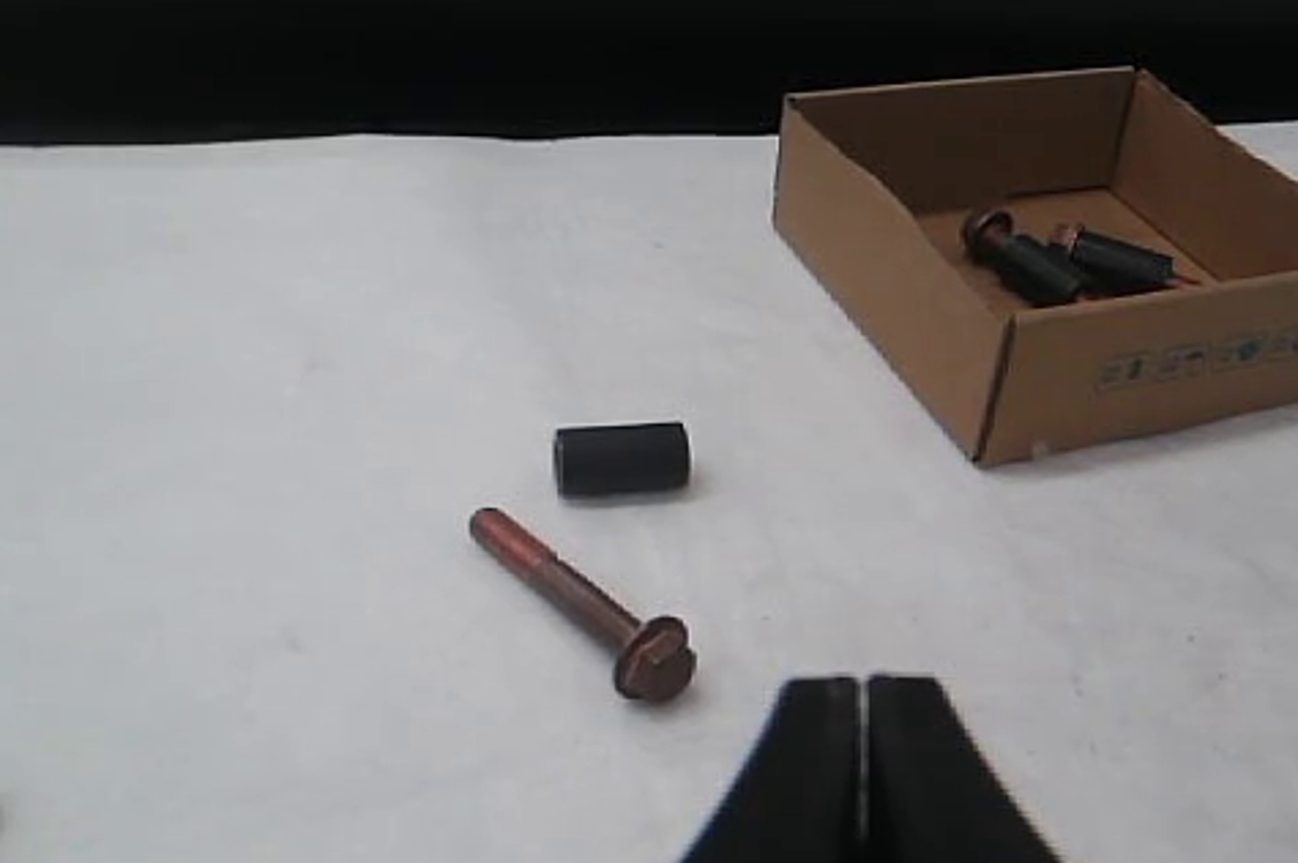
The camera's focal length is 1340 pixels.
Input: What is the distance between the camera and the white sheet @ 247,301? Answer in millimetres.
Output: 396 mm.
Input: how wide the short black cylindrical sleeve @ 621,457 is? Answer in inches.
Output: 0.7 in.
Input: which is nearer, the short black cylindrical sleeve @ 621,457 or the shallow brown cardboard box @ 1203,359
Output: The short black cylindrical sleeve.
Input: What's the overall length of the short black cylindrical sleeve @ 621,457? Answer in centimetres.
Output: 3.4 cm.
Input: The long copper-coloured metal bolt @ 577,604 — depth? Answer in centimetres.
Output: 30.3 cm.
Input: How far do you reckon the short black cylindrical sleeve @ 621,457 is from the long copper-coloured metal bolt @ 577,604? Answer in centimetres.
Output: 5.1 cm.
